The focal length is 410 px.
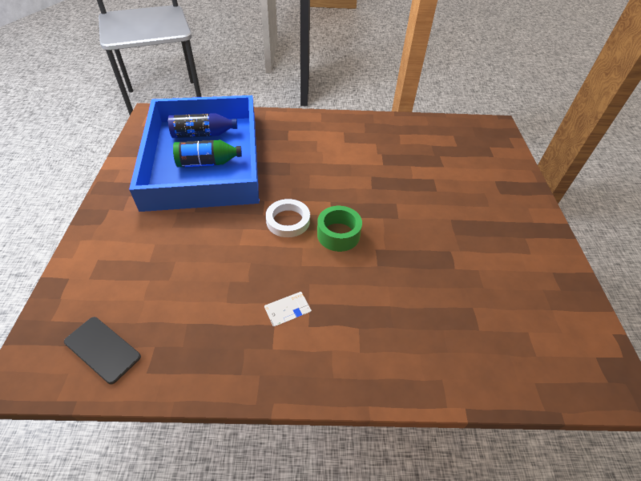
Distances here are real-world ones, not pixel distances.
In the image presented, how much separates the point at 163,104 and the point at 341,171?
57.9 cm

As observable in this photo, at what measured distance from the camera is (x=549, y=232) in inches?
40.22

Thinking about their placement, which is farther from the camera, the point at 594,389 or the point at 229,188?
the point at 229,188

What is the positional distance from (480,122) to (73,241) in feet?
4.031

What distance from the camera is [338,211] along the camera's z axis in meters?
0.984

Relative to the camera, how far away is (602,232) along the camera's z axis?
1.898 m

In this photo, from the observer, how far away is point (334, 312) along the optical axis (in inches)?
33.55

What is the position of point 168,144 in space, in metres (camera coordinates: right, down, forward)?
(-0.447, -0.282, 1.196)

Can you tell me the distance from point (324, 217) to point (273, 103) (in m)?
1.770

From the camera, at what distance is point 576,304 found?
2.903ft

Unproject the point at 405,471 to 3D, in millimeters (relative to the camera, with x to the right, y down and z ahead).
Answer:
(258, 698, 1228)

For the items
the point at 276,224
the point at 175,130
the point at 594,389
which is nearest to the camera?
the point at 594,389

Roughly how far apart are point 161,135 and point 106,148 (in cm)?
117.9

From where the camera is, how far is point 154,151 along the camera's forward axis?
3.795ft

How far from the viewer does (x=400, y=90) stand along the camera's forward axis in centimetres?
193.0

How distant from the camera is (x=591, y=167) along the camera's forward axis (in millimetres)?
2214

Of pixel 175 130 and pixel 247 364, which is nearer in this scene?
pixel 247 364
